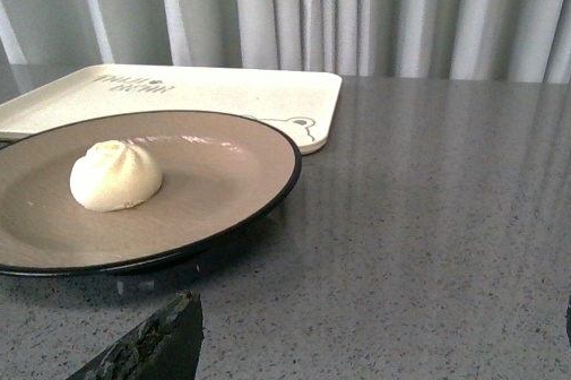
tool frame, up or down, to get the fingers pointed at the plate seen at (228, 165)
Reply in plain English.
In the end effector's frame, the vertical direction toward the plate seen at (228, 165) is down.

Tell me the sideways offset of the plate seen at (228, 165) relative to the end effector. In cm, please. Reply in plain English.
The left/right gap between the gripper fingers and the plate seen at (228, 165) measures 9.5 centimetres left.

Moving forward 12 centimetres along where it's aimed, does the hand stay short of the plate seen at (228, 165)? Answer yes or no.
Yes.

